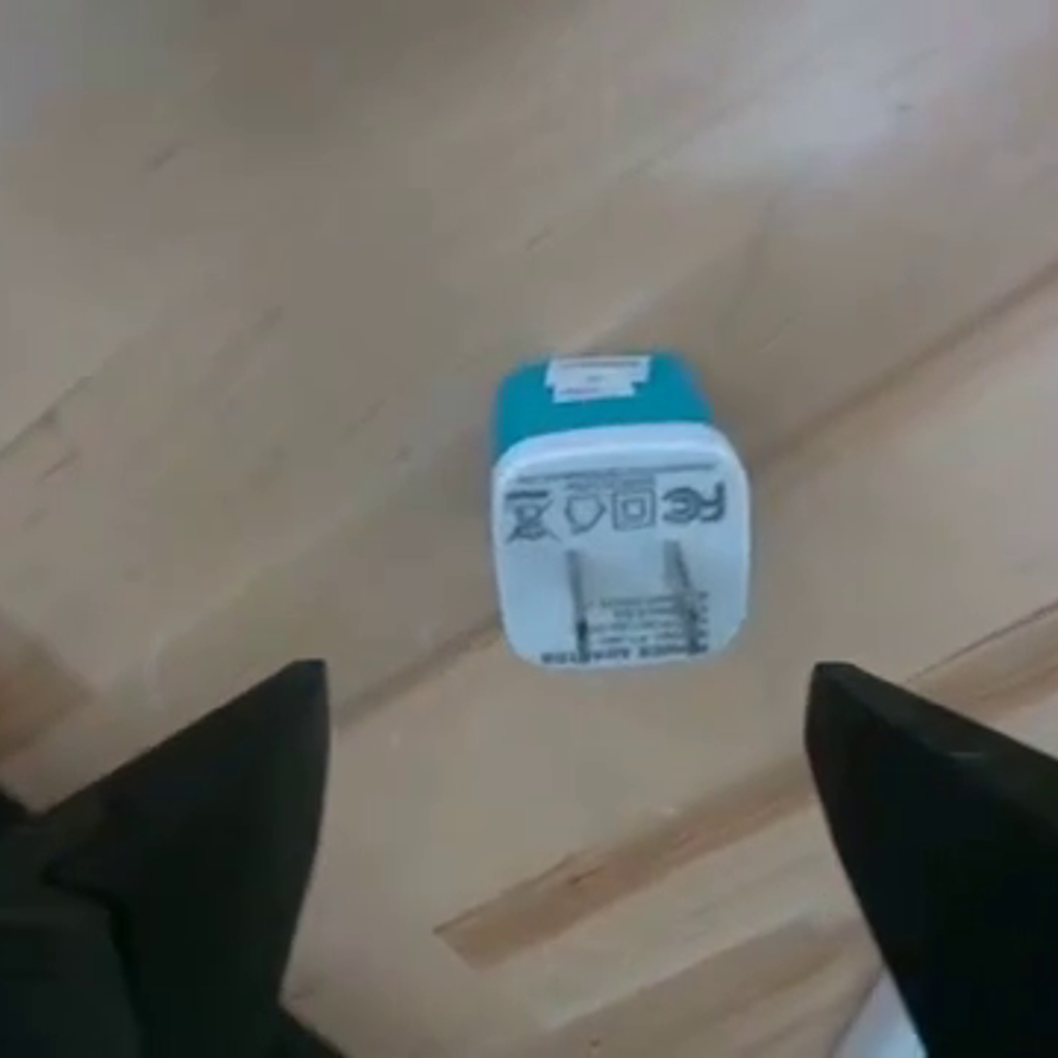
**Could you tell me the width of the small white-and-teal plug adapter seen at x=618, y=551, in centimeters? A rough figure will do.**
It's about 4cm across.

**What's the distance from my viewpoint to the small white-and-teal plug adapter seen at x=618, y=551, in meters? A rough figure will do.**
It's roughly 0.17m from the lens.

